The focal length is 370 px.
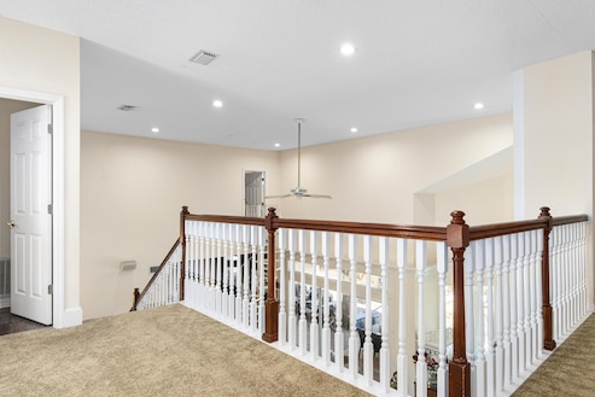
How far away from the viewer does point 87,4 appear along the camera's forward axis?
3.03 m

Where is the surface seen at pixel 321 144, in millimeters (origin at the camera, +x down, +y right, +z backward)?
(-1382, 649, -9586)

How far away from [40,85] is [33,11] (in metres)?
0.57

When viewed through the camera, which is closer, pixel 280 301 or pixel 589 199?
pixel 280 301

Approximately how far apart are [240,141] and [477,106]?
545 cm

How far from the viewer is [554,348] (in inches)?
99.1

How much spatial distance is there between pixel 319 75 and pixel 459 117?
10.6 ft

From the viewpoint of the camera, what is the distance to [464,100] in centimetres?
534

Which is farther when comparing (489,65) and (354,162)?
(354,162)

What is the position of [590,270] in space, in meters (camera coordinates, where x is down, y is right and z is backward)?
(0.73, 2.95, -3.47)

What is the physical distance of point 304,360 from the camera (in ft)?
8.19

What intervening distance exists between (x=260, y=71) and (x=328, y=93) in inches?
46.1

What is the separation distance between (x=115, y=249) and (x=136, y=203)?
3.61 feet

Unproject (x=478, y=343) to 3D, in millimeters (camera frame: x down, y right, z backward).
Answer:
(752, 941, -1820)

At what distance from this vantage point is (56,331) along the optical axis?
3.31 m

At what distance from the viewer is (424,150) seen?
724 centimetres

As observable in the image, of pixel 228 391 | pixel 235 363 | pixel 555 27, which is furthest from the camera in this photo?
pixel 555 27

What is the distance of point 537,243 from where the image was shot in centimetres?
243

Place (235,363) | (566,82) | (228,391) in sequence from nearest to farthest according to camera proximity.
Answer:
(228,391) < (235,363) < (566,82)

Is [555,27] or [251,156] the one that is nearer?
[555,27]

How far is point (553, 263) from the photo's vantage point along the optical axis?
8.73 feet

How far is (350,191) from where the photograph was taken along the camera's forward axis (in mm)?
8856

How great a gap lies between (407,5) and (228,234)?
2.47m
